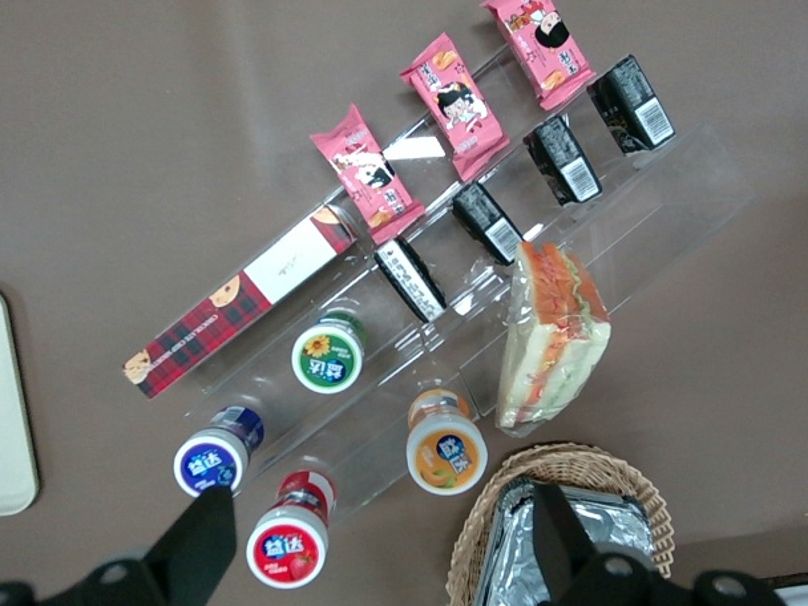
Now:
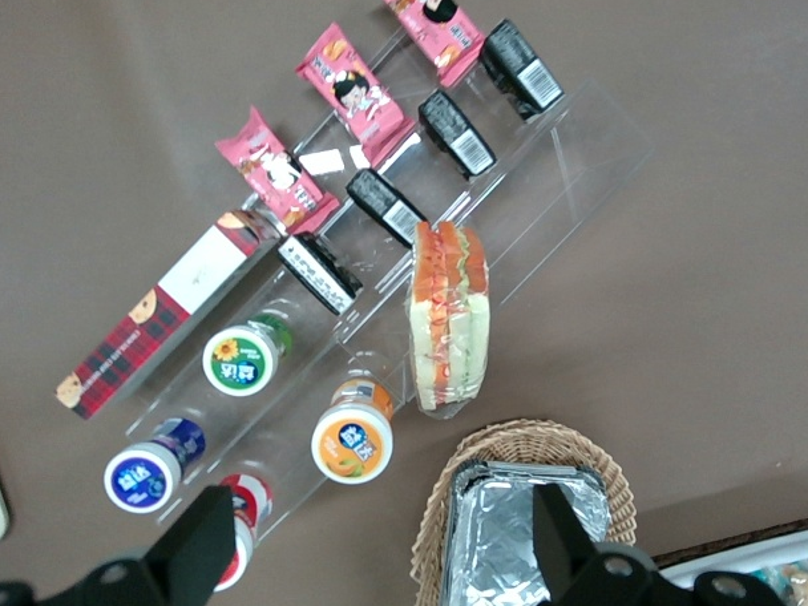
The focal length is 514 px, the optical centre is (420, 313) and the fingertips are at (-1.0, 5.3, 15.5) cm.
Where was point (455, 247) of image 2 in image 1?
[564, 272]
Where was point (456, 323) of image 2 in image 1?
[573, 348]
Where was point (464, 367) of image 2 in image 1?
[557, 390]
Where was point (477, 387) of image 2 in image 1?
[559, 410]
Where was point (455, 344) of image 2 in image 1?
[562, 368]
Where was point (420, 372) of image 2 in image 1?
[514, 391]
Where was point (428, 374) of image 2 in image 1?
[521, 393]
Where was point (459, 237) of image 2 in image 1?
[566, 261]
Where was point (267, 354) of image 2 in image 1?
[357, 354]
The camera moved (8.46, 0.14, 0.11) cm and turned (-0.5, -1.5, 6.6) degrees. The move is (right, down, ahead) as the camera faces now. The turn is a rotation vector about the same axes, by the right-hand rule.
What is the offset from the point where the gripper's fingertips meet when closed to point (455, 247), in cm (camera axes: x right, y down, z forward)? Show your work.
In image 1: (564, 272)
Lens distortion: small
Corrected for the turn = (564, 272) rotated by (0.5, 1.5, -6.6) degrees = (573, 250)
Shift in x = 573 - 455 = 118 px
Pixels from centre = 573 - 420 = 153 px
Depth = (focal length × move right - pixels from centre × move ahead) / shift = (514 × 8.46 - 153 × 0.11) / 118 = (4348.44 - 16.83) / 118 = 4331.61 / 118 = 36.7 cm
Right of the camera = (x - centre x) × depth / focal length = (455 - 420) × 36.7 / 514 = 2.5 cm
Down from the camera = (y - centre y) × depth / focal length = (247 - 313) × 36.7 / 514 = -4.7 cm
From the fingertips = (right, down, depth) - fingertips = (2.5, -4.7, 36.7) - (-1.0, 5.3, 15.5) = (3.5, -10.0, 21.2) cm
Between the fingers? no
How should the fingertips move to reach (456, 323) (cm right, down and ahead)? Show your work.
In image 1: (573, 348)
Lens distortion: small
Corrected for the turn = (573, 348) rotated by (0.5, 1.5, -6.6) degrees = (590, 325)
Shift in x = 590 - 456 = 134 px
Pixels from centre = 590 - 420 = 170 px
Depth = (focal length × move right - pixels from centre × move ahead) / shift = (514 × 8.46 - 170 × 0.11) / 134 = (4348.44 - 18.7) / 134 = 4329.74 / 134 = 32.3 cm
Right of the camera = (x - centre x) × depth / focal length = (456 - 420) × 32.3 / 514 = 2.3 cm
Down from the camera = (y - centre y) × depth / focal length = (323 - 313) × 32.3 / 514 = 0.6 cm
From the fingertips = (right, down, depth) - fingertips = (2.3, 0.6, 32.3) - (-1.0, 5.3, 15.5) = (3.3, -4.7, 16.8) cm
Between the fingers? no
